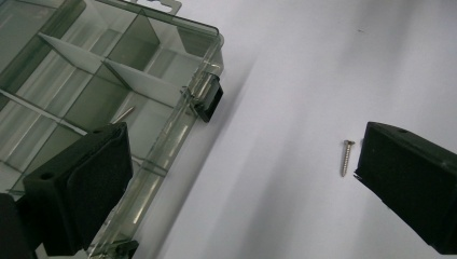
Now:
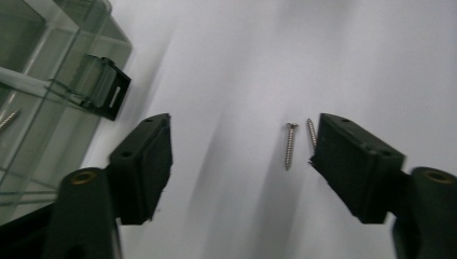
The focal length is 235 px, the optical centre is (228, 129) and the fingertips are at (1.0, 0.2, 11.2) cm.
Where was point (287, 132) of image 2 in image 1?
[345, 147]
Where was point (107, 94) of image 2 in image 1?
[211, 101]
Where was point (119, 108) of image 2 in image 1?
[212, 113]
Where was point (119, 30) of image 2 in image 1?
[220, 56]
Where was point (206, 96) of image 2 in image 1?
[279, 112]
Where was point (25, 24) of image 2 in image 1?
[142, 43]
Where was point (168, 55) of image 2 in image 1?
[251, 77]
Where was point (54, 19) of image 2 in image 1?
[165, 42]
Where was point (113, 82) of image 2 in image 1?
[216, 93]
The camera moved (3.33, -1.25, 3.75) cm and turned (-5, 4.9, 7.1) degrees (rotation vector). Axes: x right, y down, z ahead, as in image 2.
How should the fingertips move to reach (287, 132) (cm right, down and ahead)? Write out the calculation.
Same point in image 1: (345, 147)
Lens distortion: small
With the camera's turn undone = (345, 147) rotated by (5, -4.9, -7.1) degrees = (321, 113)
Parallax in x = 321 − 287 = 34 px
Pixels from centre = 321 − 228 = 93 px
Depth = (focal length × move right − pixels from centre × move ahead) ÷ parallax = (235 × 3.33 − 93 × 3.75) ÷ 34 = (782.55 − 348.75) ÷ 34 = 433.8 ÷ 34 = 12.8 cm
Right of the camera = (x − centre x) × depth ÷ focal length = (287 − 228) × 12.8 ÷ 235 = 3.2 cm
Down from the camera = (y − centre y) × depth ÷ focal length = (132 − 129) × 12.8 ÷ 235 = 0.2 cm
Offset = (right, down, depth) − fingertips = (3.2, 0.2, 12.8) − (1.0, 0.2, 11.2) = (2.2, 0.0, 1.6) cm
If I closed now, would that point be between the fingertips? no
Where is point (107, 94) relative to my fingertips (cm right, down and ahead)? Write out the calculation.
Same point in image 1: (211, 101)
Lens distortion: small
With the camera's turn undone = (211, 101) rotated by (5, -4.9, -7.1) degrees = (186, 83)
Parallax in x = 186 − 107 = 79 px
Pixels from centre = 186 − 228 = -42 px
Depth = (focal length × move right − pixels from centre × move ahead) ÷ parallax = (235 × 3.33 − (-42) × 3.75) ÷ 79 = (782.55 − (-157.5)) ÷ 79 = 940.05 ÷ 79 = 11.9 cm
Right of the camera = (x − centre x) × depth ÷ focal length = (107 − 228) × 11.9 ÷ 235 = -6.1 cm
Down from the camera = (y − centre y) × depth ÷ focal length = (94 − 129) × 11.9 ÷ 235 = -1.8 cm
Offset = (right, down, depth) − fingertips = (-6.1, -1.8, 11.9) − (1.0, 0.2, 11.2) = (-7.1, -2.0, 0.7) cm
If I closed now, would that point be between the fingertips? no
